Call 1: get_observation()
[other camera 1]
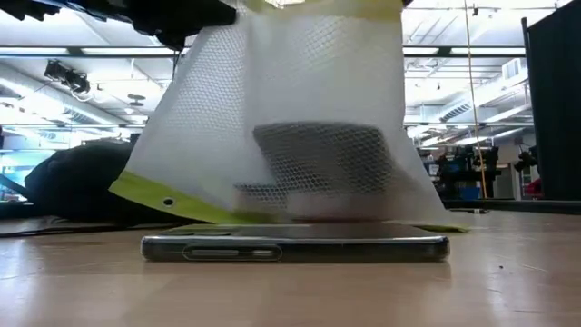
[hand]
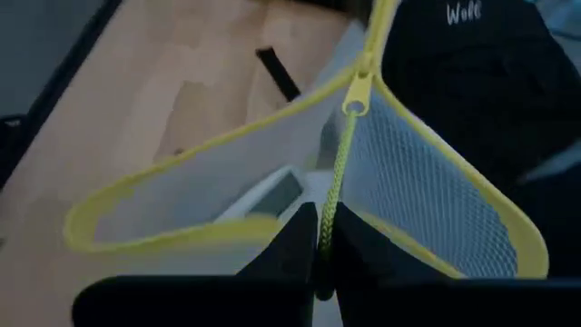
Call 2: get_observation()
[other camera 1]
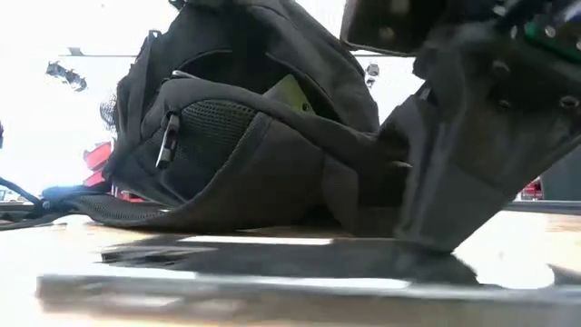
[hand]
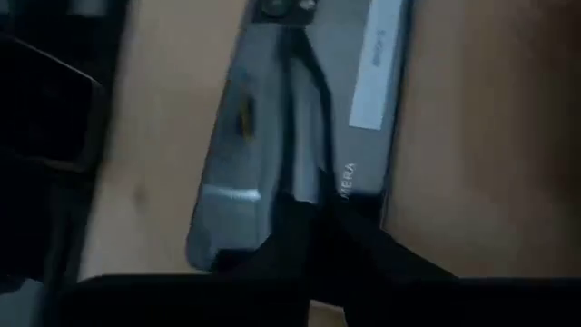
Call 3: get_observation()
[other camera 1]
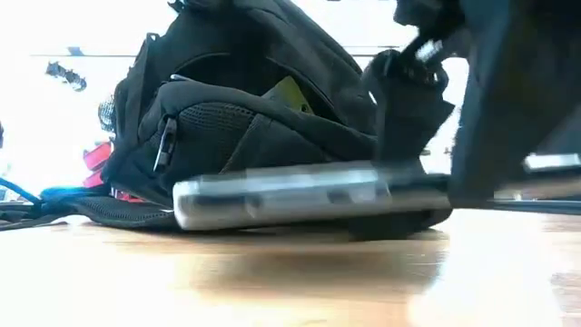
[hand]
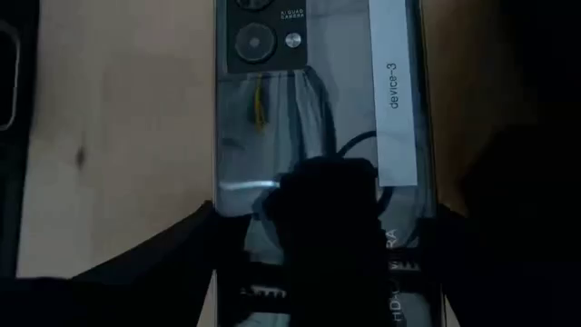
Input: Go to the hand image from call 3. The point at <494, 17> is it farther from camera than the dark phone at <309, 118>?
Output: yes
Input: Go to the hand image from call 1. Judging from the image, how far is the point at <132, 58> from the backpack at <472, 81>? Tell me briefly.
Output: Around 16.4 inches.
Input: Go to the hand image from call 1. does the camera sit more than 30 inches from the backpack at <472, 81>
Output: no
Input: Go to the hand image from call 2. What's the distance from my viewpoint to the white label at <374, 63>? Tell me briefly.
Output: That's 4.3 inches.
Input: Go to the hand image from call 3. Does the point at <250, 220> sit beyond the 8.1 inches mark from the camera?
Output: no
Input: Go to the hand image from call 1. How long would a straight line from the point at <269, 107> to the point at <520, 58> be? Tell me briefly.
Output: I'd say 12.3 inches.
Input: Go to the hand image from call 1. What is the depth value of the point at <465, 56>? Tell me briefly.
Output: The camera is 13.6 inches from the point at <465, 56>.
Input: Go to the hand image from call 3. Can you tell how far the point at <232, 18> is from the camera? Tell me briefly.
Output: The point at <232, 18> sits about 3.8 inches away.
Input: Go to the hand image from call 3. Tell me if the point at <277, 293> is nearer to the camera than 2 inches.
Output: no
